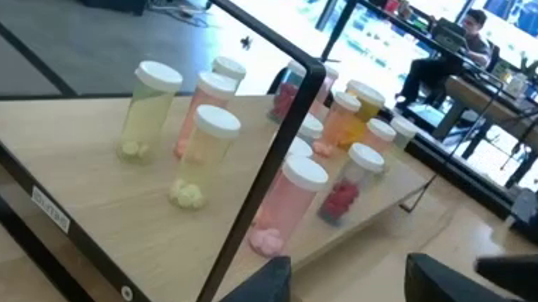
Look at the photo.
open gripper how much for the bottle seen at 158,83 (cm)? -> I'd put it at 2 cm.
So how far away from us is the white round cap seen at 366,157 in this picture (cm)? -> About 34 cm.
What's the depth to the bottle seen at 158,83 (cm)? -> Its depth is about 28 cm.
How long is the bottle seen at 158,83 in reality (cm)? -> I'd put the bottle seen at 158,83 at 7 cm.
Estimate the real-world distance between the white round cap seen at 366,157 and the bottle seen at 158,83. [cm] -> approx 15 cm
